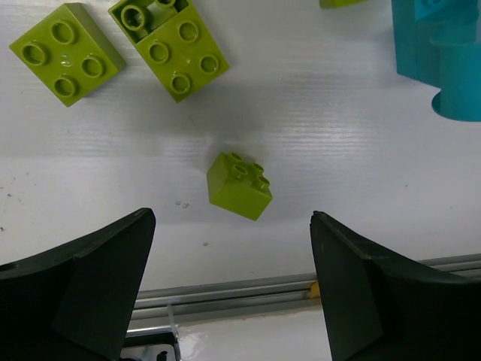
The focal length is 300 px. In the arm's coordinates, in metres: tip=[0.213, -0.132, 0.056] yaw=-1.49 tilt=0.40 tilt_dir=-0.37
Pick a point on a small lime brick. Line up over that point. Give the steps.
Small lime brick: pixel (65, 49)
Where the gripper would land: (224, 197)
Error right in the picture: about -0.065 m
Error up in the picture: about 0.076 m
Picture right, in the arm's axes = (cos(yaw), sin(yaw)) = (cos(-1.49), sin(-1.49)) = (0.081, -0.997)
Picture up, in the arm's axes = (-sin(yaw), cos(yaw)) = (0.997, 0.081)
Move = error right * picture right + error up * picture up = -0.065 * (0.081, -0.997) + 0.076 * (0.997, 0.081) = (0.071, 0.071) m
Target = tip + move = (0.213, -0.132) + (0.071, 0.071) = (0.284, -0.061) m
Length of the move = sqrt(0.071^2 + 0.071^2) = 0.100 m
Lined up before the move (within 0.02 m)? 0.100 >= 0.02, so no
